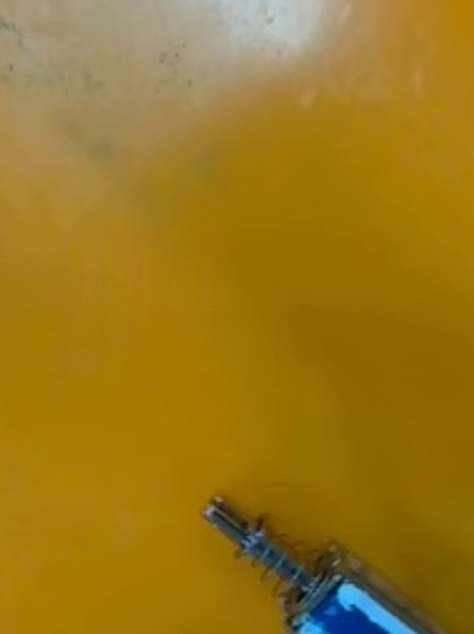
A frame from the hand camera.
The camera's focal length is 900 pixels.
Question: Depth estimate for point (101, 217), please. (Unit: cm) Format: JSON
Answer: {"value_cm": 15.8}

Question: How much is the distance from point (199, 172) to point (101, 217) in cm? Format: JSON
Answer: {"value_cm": 1.9}

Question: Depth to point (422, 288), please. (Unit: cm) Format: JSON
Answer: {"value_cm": 15.8}

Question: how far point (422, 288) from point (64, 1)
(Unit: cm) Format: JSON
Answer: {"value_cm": 7.7}

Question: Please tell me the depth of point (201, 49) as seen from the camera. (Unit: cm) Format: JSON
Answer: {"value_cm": 15.3}

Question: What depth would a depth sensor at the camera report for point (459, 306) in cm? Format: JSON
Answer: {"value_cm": 15.8}

